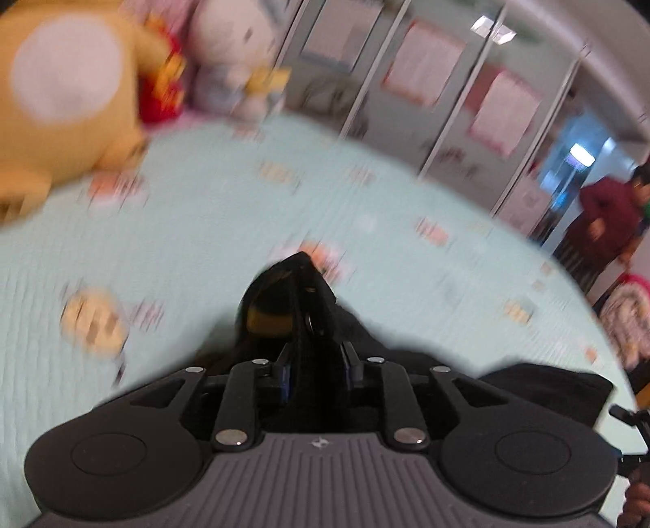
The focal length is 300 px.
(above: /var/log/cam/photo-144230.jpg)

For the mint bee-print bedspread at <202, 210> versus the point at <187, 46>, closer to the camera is the mint bee-print bedspread at <202, 210>.
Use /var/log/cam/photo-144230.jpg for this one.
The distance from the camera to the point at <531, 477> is 0.038 m.
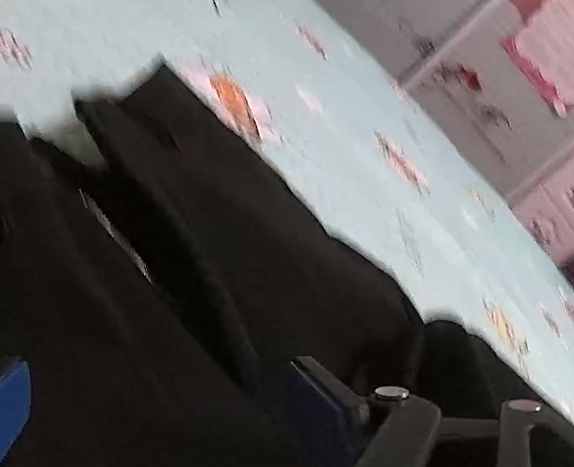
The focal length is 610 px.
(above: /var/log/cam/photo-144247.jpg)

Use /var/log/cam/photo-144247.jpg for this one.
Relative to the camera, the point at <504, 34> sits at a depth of 2.244 m.
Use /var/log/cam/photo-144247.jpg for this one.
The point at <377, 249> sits 0.671 m from the camera.
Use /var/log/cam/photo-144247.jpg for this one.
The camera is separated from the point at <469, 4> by 2.229 m.
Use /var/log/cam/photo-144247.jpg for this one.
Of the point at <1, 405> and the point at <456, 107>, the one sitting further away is the point at <456, 107>.
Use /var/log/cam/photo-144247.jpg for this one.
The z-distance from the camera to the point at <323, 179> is 0.686 m.
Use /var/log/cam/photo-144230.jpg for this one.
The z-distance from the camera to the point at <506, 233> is 1.237 m.
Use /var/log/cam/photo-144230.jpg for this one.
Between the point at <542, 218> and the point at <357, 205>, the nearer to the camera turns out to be the point at <357, 205>.
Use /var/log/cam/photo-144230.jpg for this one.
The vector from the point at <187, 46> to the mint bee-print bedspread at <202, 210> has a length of 0.749 m.
